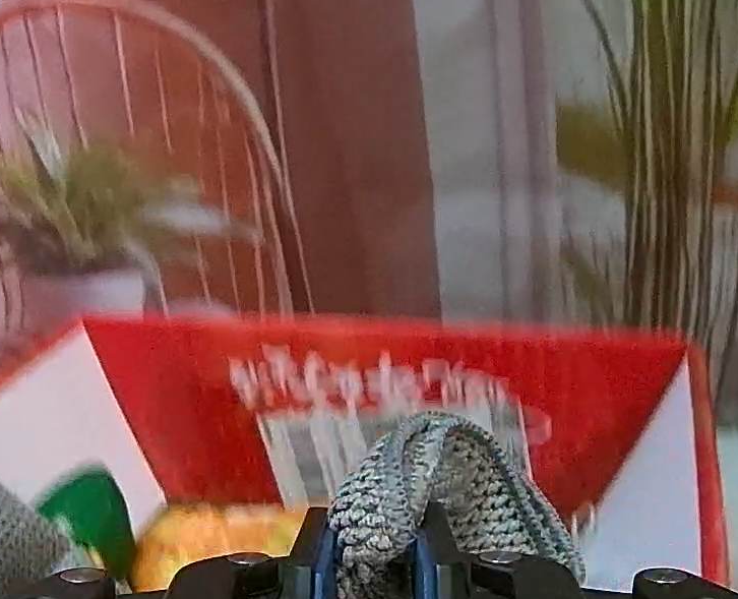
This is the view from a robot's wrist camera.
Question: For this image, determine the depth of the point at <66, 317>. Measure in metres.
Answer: around 0.701 m

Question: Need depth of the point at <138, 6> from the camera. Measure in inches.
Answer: around 21.9 in

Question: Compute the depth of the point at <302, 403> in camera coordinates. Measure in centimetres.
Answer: around 35.9 cm

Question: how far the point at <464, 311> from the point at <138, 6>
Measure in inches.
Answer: around 14.1 in

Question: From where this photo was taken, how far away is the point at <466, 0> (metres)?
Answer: around 0.501 m

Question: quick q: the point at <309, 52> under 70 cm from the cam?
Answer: yes

